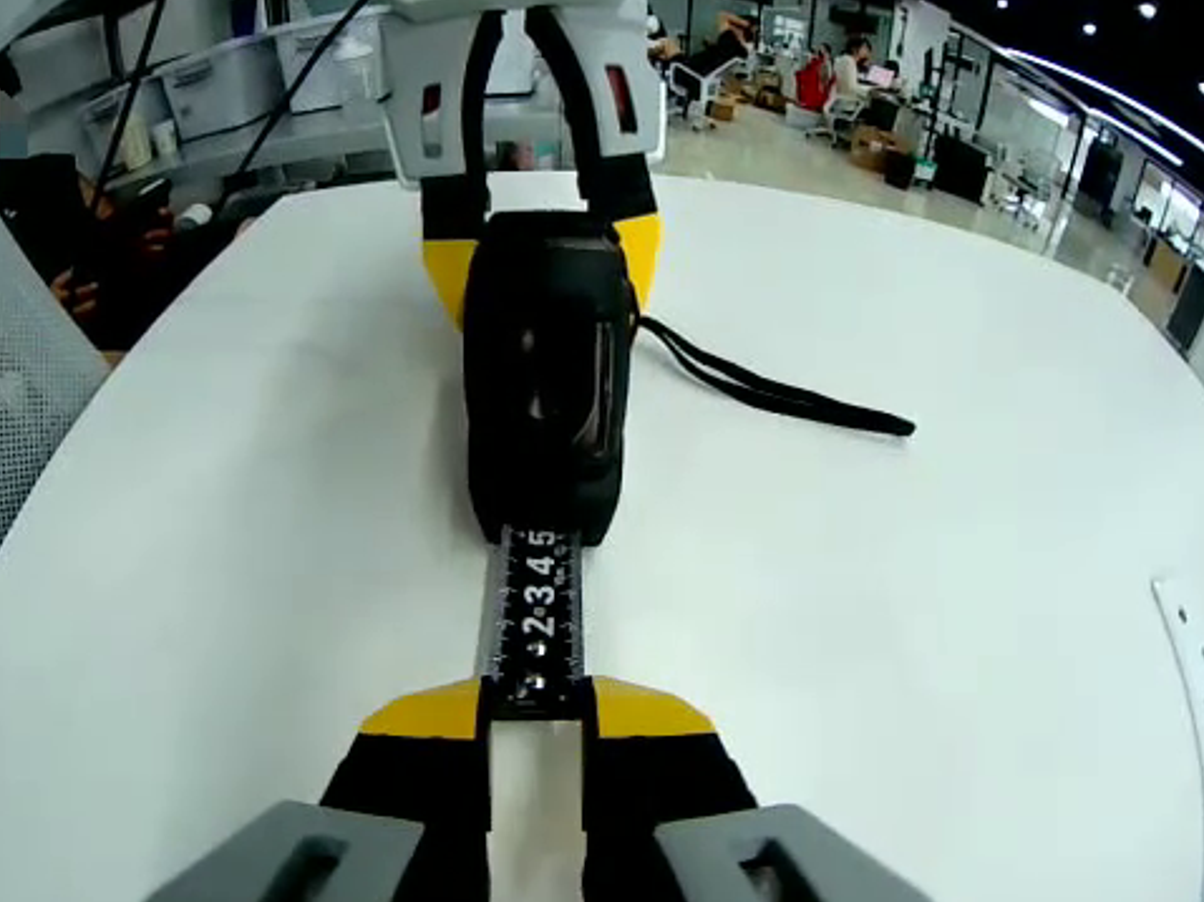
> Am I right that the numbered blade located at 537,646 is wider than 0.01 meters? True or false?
True
